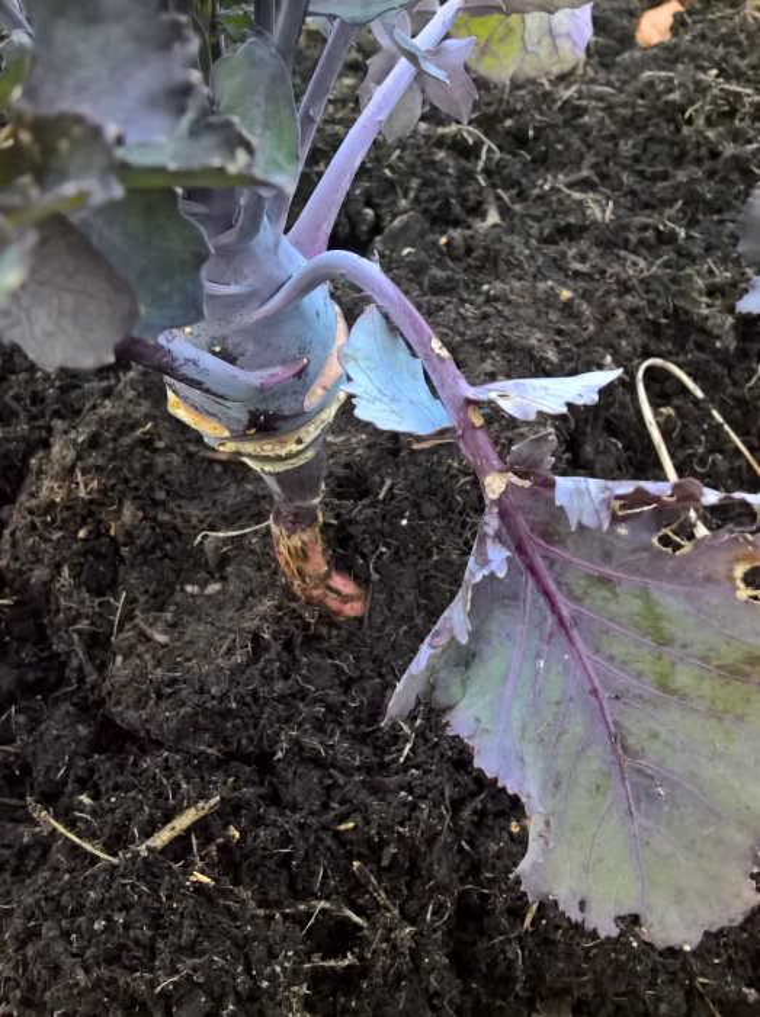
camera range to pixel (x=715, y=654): 23 in.
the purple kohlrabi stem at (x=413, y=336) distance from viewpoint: 22 in.
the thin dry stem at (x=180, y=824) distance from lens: 29 in.
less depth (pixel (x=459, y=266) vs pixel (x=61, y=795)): Pixel (x=61, y=795).
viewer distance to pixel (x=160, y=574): 32 in.
